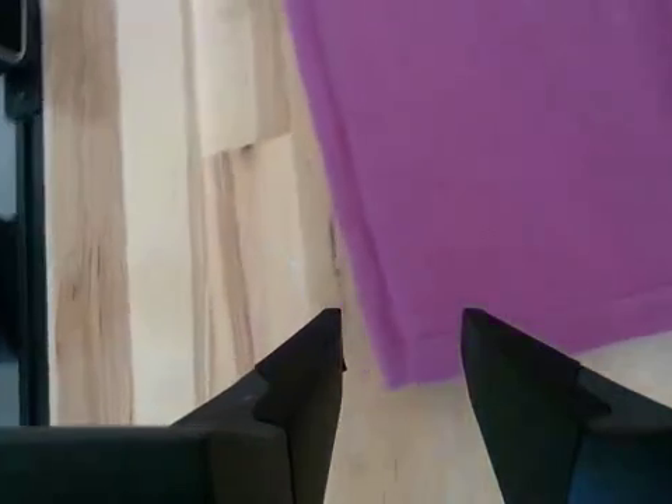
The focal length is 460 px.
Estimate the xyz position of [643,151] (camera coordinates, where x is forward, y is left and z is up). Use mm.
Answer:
(139, -98, 32)

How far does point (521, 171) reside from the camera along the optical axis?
152 mm

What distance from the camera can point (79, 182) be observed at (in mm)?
227

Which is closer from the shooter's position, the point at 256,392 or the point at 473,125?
the point at 256,392

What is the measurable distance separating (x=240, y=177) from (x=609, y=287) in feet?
0.474

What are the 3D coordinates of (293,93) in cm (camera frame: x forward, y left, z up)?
(18.9, 1.7, 6.5)

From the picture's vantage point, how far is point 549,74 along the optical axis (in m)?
0.152

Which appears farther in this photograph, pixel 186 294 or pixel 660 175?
pixel 186 294

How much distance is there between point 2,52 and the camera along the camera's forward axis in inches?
8.91

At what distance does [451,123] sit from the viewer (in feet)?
0.535

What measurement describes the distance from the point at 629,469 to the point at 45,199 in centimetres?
26.2

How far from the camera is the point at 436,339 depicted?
0.515ft

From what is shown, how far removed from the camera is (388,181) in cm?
16.9

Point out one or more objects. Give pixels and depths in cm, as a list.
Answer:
- table (241, 210): 19.2 cm

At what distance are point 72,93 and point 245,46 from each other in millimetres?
101

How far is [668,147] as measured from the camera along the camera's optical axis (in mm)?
136

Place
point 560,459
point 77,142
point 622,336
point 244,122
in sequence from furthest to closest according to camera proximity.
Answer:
point 77,142
point 244,122
point 622,336
point 560,459

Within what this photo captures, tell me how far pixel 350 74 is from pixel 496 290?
10.0cm
